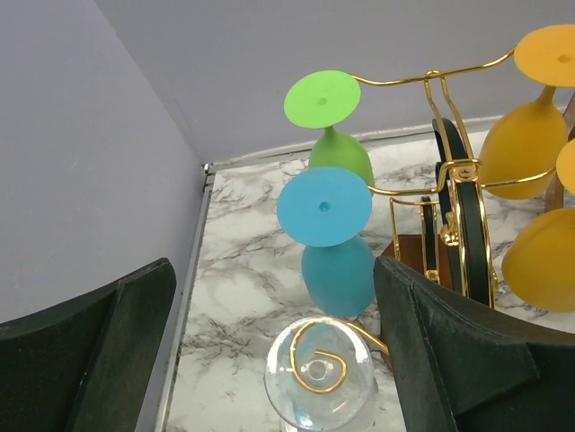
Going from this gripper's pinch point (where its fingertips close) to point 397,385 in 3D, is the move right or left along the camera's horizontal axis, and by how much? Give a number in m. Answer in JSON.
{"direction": "right", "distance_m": 0.044}

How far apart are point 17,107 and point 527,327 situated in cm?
46.3

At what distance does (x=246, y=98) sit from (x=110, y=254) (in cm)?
35.9

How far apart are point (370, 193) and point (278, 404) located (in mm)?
162

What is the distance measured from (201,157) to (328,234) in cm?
56.8

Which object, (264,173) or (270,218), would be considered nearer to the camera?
(270,218)

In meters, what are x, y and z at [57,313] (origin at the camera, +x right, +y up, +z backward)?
(-0.057, -0.023, -0.085)

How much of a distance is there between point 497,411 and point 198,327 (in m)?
0.527

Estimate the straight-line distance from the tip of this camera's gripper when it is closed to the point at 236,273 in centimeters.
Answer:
44.6

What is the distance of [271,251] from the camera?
1.935 feet

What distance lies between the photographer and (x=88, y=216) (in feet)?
1.431

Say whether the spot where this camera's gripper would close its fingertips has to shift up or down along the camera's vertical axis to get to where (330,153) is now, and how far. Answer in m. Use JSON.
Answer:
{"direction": "up", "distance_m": 0.094}

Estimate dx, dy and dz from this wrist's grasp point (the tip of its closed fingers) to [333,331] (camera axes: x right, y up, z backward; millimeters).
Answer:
(36, -55, -85)

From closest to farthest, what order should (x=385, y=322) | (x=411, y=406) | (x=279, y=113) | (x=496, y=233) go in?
(x=411, y=406)
(x=385, y=322)
(x=496, y=233)
(x=279, y=113)

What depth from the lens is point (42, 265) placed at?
0.366 metres

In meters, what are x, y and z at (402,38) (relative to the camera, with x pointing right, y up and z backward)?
(0.175, 0.286, -0.549)

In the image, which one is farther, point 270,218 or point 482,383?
point 270,218

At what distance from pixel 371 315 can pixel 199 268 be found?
0.298 metres

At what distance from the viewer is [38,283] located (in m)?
0.359

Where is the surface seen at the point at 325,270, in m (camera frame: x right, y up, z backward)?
(0.033, -0.047, -0.332)

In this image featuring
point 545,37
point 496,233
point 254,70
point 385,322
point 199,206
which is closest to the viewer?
point 385,322

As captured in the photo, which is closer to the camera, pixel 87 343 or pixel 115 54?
pixel 87 343

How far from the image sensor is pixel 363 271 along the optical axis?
1.120 feet

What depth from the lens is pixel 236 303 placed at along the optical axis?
0.550 m

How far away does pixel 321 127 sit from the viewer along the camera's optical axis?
0.329 metres

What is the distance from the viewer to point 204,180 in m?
0.758

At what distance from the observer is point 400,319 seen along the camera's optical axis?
0.116 metres
